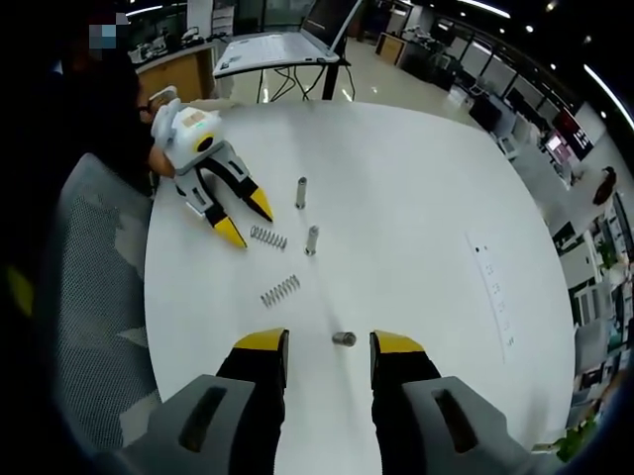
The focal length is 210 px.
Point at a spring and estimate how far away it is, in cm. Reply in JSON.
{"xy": [289, 286], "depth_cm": 26.1}
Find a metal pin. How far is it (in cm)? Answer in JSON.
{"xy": [313, 233], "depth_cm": 23.6}
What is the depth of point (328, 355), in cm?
23.0
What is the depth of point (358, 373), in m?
0.22
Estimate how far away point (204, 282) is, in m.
0.24
